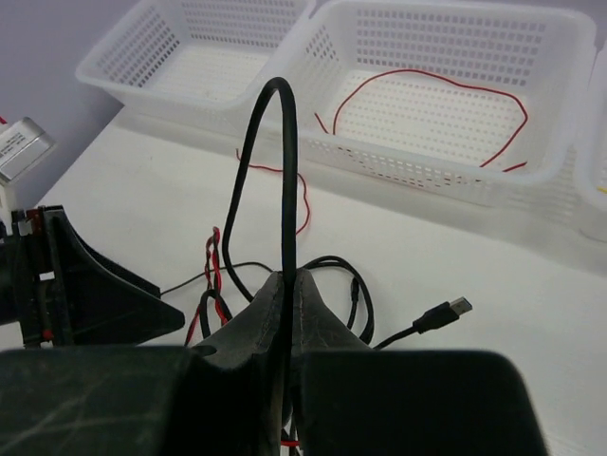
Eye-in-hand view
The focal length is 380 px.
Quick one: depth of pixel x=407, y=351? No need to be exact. 3 centimetres
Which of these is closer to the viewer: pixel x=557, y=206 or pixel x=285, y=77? pixel x=557, y=206
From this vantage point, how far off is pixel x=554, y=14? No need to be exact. 43 centimetres
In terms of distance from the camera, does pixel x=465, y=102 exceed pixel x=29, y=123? yes
